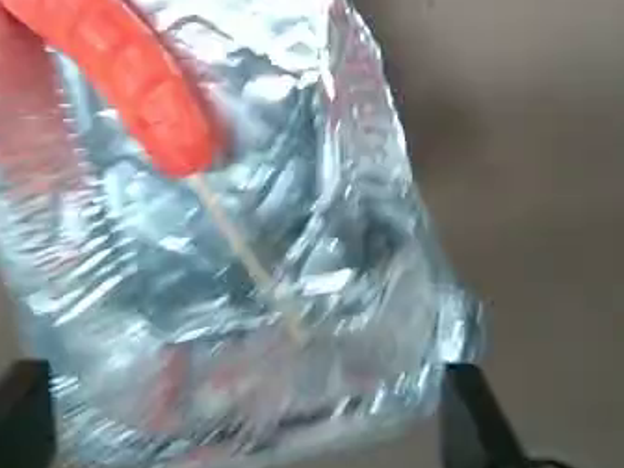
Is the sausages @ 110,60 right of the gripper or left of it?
The sausages @ 110,60? left.
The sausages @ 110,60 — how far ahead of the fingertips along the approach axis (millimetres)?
It's 109 mm.
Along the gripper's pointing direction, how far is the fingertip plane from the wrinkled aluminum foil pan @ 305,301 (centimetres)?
11.5 cm from the fingertips.
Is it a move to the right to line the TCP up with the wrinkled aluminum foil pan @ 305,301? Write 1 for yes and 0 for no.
1
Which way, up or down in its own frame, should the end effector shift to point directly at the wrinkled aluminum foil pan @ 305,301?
It's down in the gripper's frame.
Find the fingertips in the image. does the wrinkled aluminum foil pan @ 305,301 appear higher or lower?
The wrinkled aluminum foil pan @ 305,301 is higher in the image.
